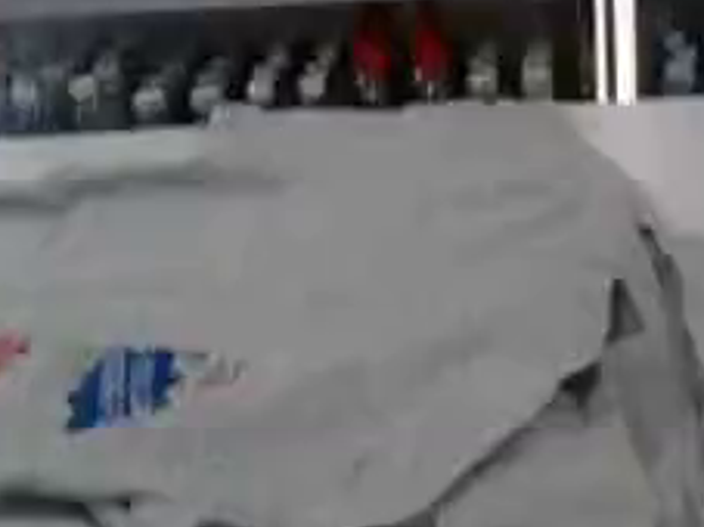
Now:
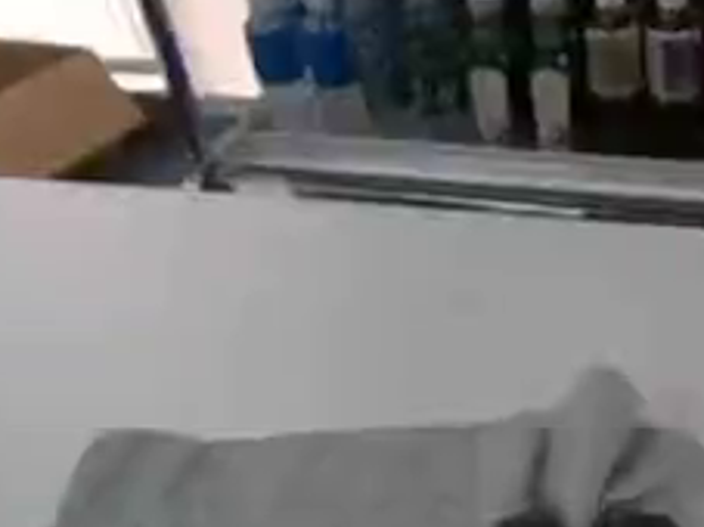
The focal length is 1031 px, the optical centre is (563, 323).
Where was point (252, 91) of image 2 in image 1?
out of view
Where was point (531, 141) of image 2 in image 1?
hidden
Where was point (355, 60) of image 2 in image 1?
hidden
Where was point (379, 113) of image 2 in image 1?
hidden
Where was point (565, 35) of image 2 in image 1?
hidden
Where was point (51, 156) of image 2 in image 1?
out of view
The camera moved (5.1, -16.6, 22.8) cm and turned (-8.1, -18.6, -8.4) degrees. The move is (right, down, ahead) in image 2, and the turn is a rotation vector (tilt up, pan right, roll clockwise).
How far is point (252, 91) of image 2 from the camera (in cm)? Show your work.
Match in image 1: out of view, so can't triangulate
Depth: about 212.9 cm
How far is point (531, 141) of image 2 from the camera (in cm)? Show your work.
Match in image 1: hidden, so can't triangulate
Depth: about 120.9 cm
